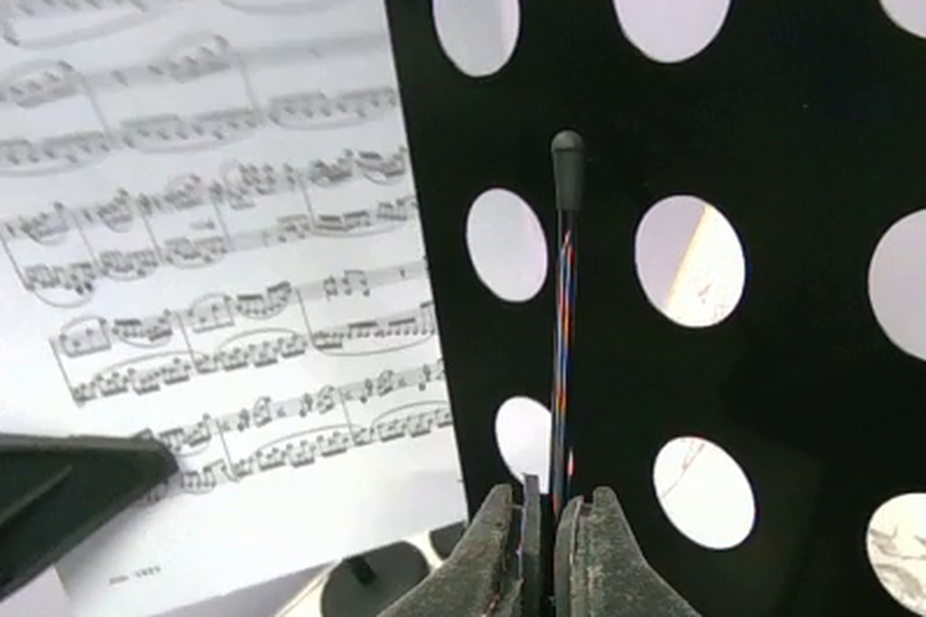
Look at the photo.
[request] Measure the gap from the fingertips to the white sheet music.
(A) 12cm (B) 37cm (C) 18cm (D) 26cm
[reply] D
